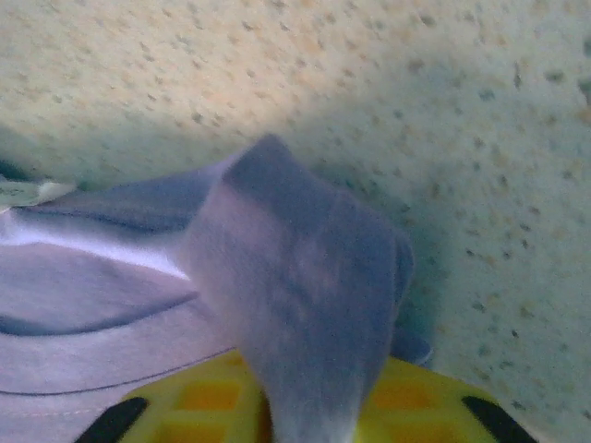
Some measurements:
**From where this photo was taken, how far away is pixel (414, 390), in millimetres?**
~69 millimeters

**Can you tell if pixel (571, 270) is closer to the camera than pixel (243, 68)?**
yes

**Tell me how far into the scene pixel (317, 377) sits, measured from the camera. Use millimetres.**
~76 millimeters

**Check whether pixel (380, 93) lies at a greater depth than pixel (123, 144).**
no

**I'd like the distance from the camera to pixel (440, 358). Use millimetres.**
~97 millimeters

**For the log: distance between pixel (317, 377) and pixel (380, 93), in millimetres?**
~74 millimeters

